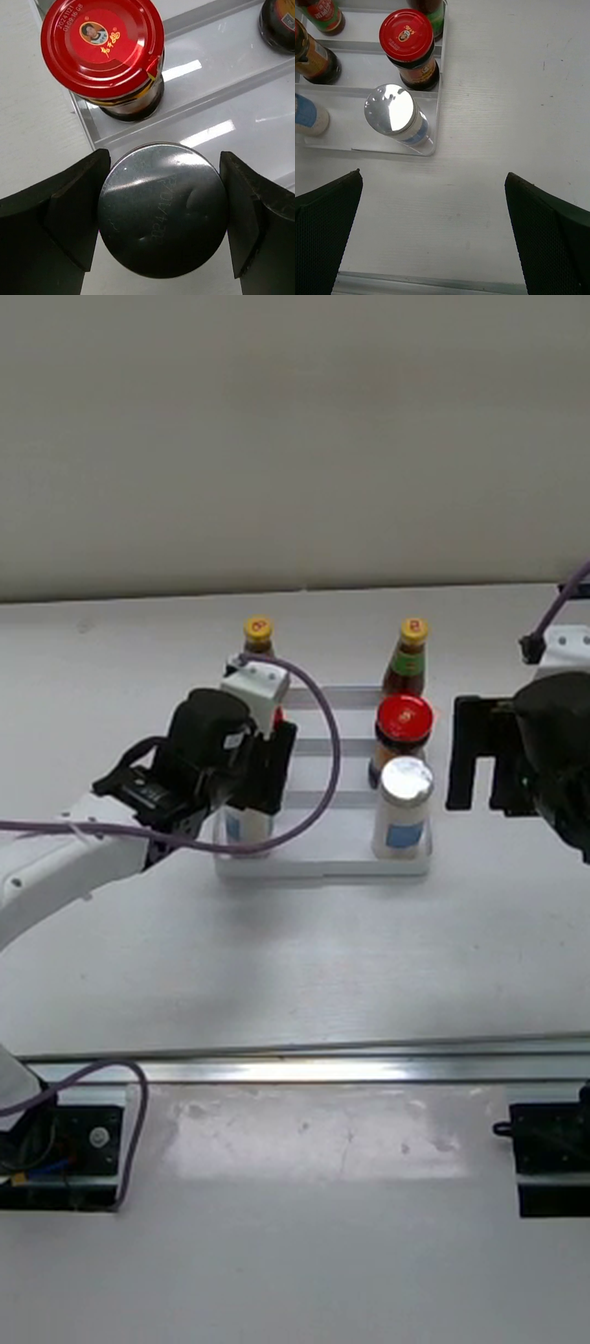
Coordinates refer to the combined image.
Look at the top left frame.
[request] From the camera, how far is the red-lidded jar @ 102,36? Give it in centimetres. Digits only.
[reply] 14.9
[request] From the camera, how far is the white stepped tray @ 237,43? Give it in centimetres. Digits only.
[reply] 29.3
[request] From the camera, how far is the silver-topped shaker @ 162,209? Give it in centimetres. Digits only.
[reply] 11.5
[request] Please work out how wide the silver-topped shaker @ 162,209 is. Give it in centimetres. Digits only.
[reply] 5.3
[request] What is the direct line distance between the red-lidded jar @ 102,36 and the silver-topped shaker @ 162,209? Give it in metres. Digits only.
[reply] 0.094
